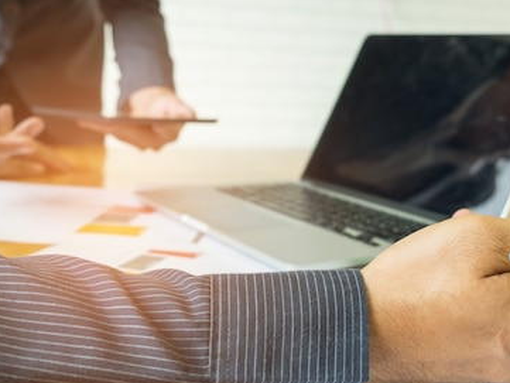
> The laptop and point (396, 321): which of them is farther from the lens?
the laptop
> Which is at less depth: point (163, 214) or point (144, 137)?
point (163, 214)
> From this vantage point, how far off is the tablet at (115, 118), in millimetres?
approx. 1037 mm
> how far away is the laptop keyboard from the camera in this shot
(Unit: millimetres)
approx. 990 mm
> What depth would a depth sensor at the camera report for point (384, 366), in millimetres?
approx. 655 mm
> Estimate the true distance between the laptop keyboard at (328, 212) and the tablet at (115, 118). (Unit: millimetres)
approx. 233 mm
> I'm wondering how far the laptop at (393, 153) is from point (163, 214). (Unit: millimetres)
approx. 235 mm
